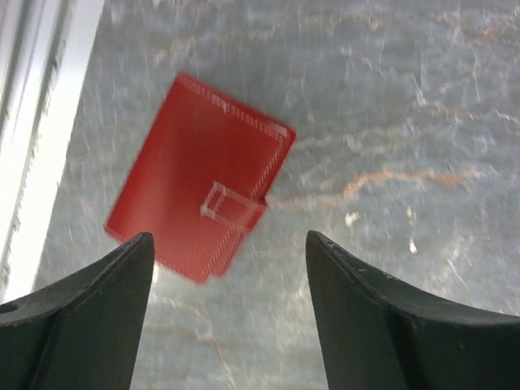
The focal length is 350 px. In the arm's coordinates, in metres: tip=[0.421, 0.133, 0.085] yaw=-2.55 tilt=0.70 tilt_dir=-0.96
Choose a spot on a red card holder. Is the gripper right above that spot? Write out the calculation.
Red card holder: pixel (216, 146)
Spot straight below the gripper: (230, 210)
Gap right in the picture ≈ -0.008 m
Gap up in the picture ≈ 0.037 m
Picture right, in the arm's axes = (cos(yaw), sin(yaw)) = (cos(-2.55), sin(-2.55)) = (-0.830, -0.558)
Picture up, in the arm's axes = (-sin(yaw), cos(yaw)) = (0.558, -0.830)
Move = gap right × picture right + gap up × picture up = -0.008 × (-0.830, -0.558) + 0.037 × (0.558, -0.830) = (0.027, -0.026) m
Target = tip + move = (0.421, 0.133) + (0.027, -0.026) = (0.448, 0.107) m
Distance to move = √(0.027² + (-0.026)²) = 0.037 m
Lined up (within 0.02 m)? 0.037 ≥ 0.02, so no
